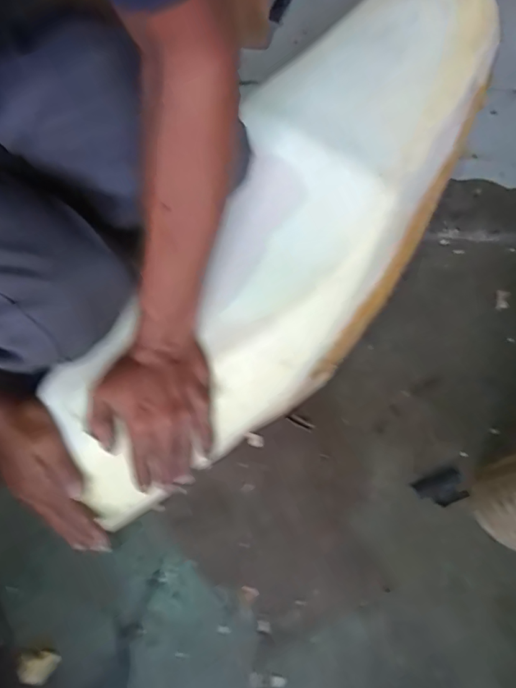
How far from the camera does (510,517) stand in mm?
460

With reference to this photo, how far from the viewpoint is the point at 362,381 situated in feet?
1.86

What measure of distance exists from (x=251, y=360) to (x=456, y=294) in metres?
0.33

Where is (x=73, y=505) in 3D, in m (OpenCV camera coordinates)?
(-0.176, 0.153, 0.437)

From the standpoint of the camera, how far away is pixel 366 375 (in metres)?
0.57

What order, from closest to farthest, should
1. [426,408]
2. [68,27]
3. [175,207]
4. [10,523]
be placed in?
[175,207] → [68,27] → [10,523] → [426,408]

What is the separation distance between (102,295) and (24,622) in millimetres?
339

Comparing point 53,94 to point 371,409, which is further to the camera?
point 371,409

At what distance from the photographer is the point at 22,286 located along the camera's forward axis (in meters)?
0.36

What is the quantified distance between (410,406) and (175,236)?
349 mm

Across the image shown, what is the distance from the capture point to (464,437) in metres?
0.54

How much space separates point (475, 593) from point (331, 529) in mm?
149

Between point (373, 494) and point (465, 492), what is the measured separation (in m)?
0.10

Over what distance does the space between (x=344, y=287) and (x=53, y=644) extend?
451 mm

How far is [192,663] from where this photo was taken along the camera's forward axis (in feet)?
1.45

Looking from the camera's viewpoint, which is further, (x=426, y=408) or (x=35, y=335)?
(x=426, y=408)

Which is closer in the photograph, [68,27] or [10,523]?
[68,27]

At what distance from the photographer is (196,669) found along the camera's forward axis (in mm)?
439

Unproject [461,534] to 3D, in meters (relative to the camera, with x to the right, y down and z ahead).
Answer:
(0.211, 0.197, 0.500)

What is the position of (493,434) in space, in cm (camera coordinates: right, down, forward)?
(26.6, 10.3, 54.6)

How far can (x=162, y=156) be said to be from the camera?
1.067 ft

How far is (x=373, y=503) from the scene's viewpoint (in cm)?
51.2

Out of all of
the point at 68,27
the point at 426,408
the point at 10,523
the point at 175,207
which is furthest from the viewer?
the point at 426,408
